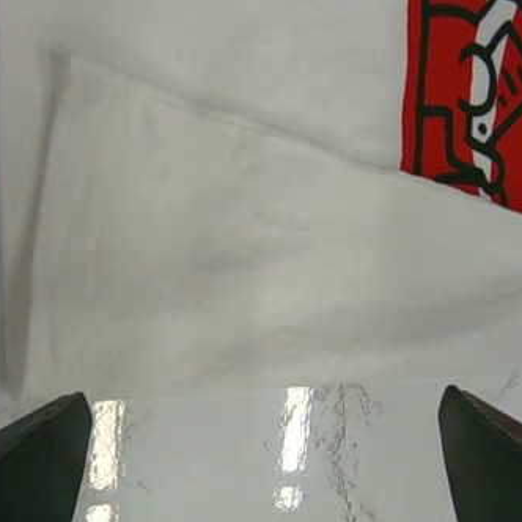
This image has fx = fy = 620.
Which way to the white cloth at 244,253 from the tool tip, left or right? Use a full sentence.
For alignment with the white cloth at 244,253, the direction of travel is left.
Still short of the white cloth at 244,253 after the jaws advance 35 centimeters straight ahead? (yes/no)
No.
